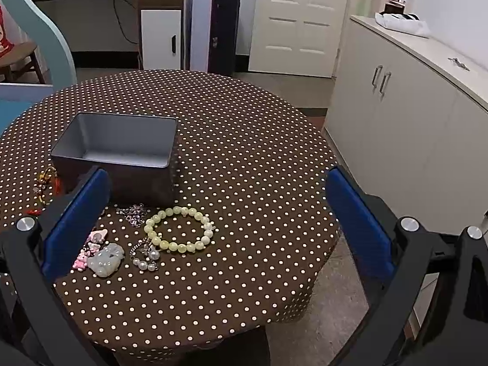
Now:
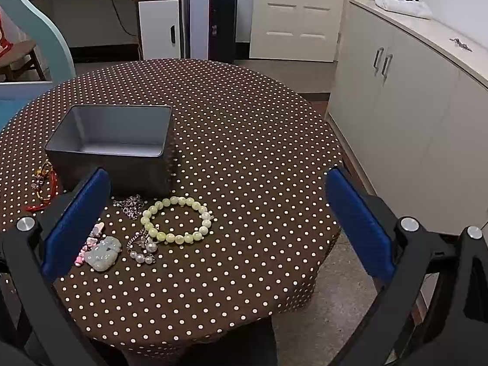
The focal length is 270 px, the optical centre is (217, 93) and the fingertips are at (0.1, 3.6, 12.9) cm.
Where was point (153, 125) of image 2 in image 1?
[159, 136]
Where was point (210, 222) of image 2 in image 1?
[212, 232]
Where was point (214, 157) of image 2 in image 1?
[216, 170]
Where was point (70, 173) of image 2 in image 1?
[73, 180]
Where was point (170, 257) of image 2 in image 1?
[172, 265]
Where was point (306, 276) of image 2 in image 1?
[304, 286]
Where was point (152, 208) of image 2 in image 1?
[156, 217]
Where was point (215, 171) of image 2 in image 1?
[217, 183]
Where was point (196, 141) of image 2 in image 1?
[199, 153]
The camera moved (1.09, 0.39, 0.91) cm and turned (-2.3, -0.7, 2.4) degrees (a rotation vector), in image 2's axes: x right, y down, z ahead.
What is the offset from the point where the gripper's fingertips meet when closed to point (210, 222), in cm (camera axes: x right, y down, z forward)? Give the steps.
Match in image 1: (212, 232)
Lens distortion: significant, but it mostly cancels in the depth
With the camera's turn undone = (212, 232) rotated by (2.3, 0.7, -2.4) degrees = (221, 219)
Disparity in x = 221 - 210 = 11 px
Pixels from centre = 221 - 217 = 4 px
Depth = (focal length * move right - pixels from centre * move ahead) / disparity = (270 * 1.09 - 4 * 0.91) / 11 = (294.3 - 3.64) / 11 = 290.66 / 11 = 26.4 cm
Right of the camera: about -0.8 cm
Down from the camera: about 13.8 cm
From the fingertips = (right, down, depth) - fingertips = (-0.8, 13.8, 26.4) - (0.1, 3.6, 12.9) = (-0.9, 10.2, 13.5) cm
Between the fingers? no
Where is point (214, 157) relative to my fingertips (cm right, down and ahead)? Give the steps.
Match in image 1: (216, 170)
Lens distortion: small
With the camera's turn undone = (216, 170) rotated by (2.3, 0.7, -2.4) degrees = (222, 158)
Disparity in x = 222 - 214 = 8 px, too small to triangulate
Estimated depth: about 35.0 cm
Right of the camera: about -0.4 cm
Down from the camera: about 8.5 cm
From the fingertips = (right, down, depth) - fingertips = (-0.4, 8.5, 35.0) - (0.1, 3.6, 12.9) = (-0.5, 4.9, 22.1) cm
Between the fingers? no
